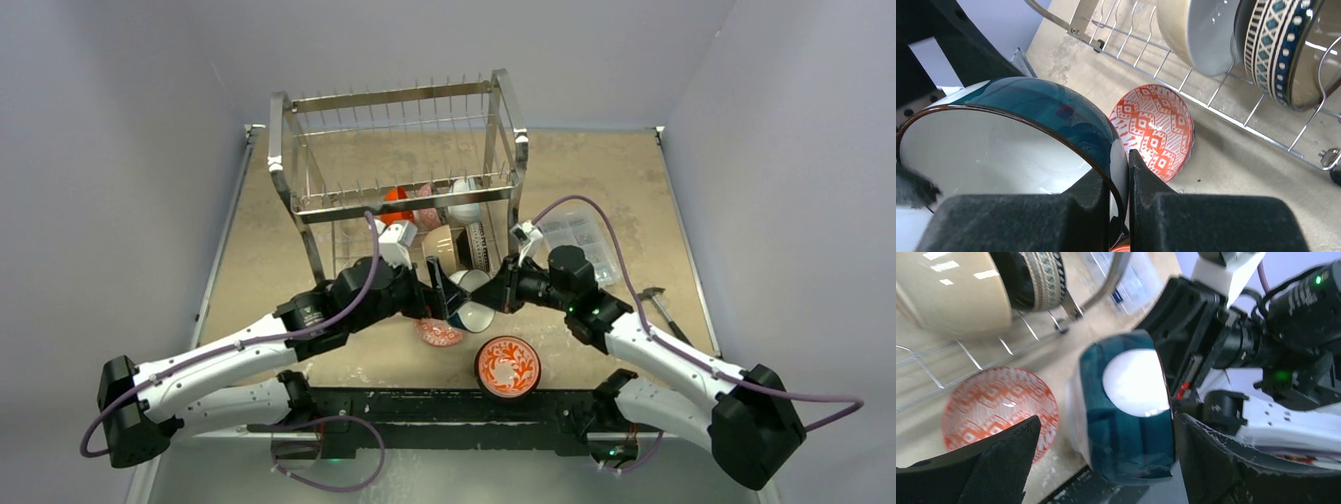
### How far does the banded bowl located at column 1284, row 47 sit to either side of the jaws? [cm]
8.2 cm right

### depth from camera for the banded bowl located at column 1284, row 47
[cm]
11.2 cm

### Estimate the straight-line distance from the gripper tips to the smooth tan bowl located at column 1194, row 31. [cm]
10.0 cm

